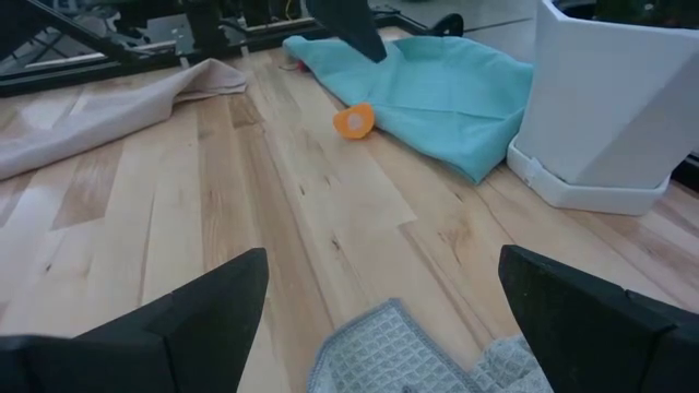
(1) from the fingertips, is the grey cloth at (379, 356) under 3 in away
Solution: no
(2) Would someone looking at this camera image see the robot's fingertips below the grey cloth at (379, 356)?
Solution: no
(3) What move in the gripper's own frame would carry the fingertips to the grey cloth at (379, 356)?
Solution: right 0.2 in, down 3.8 in and forward 2.3 in
